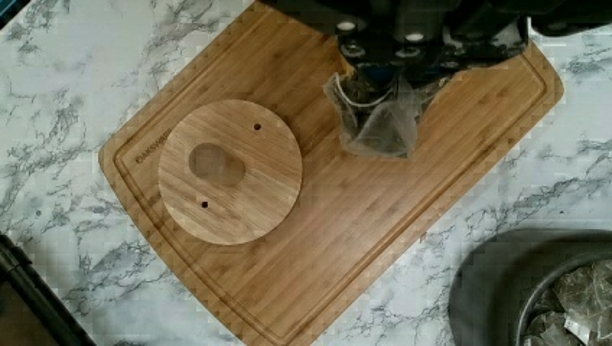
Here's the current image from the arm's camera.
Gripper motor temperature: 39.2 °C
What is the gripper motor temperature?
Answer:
The gripper motor temperature is 39.2 °C.
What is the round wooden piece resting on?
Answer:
The round wooden piece is resting on a wooden cutting board.
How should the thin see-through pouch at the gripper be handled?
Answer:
Gently, so it doesn't tear
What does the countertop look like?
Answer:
White with grey marble veins
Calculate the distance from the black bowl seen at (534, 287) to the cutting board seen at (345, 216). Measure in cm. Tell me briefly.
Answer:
Estimated: 18.6 cm.
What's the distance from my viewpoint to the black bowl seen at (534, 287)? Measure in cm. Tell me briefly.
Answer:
Approximately 30.0 cm.
